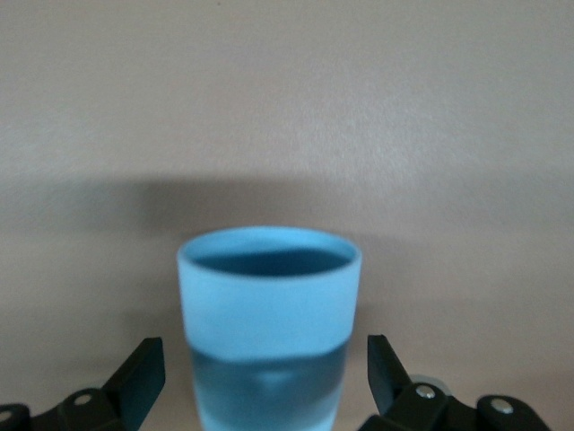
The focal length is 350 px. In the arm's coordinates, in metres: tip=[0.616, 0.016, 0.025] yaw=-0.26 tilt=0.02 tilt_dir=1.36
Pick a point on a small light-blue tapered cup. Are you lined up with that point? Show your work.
Small light-blue tapered cup: pixel (267, 292)
Where the gripper would land: (266, 343)
Error right in the image: about 0.004 m
Error up in the image: about 0.036 m
Image right, in the arm's axes = (cos(yaw), sin(yaw)) = (cos(-0.26), sin(-0.26)) = (0.966, -0.257)
Image up, in the arm's axes = (-sin(yaw), cos(yaw)) = (0.257, 0.966)
Move = error right * image right + error up * image up = 0.004 * (0.966, -0.257) + 0.036 * (0.257, 0.966) = (0.013, 0.034) m
Target = tip + move = (0.616, 0.016) + (0.013, 0.034) = (0.629, 0.050) m
Distance to move = sqrt(0.013^2 + 0.034^2) = 0.036 m
Lined up (within 0.02 m)? 0.036 >= 0.02, so no
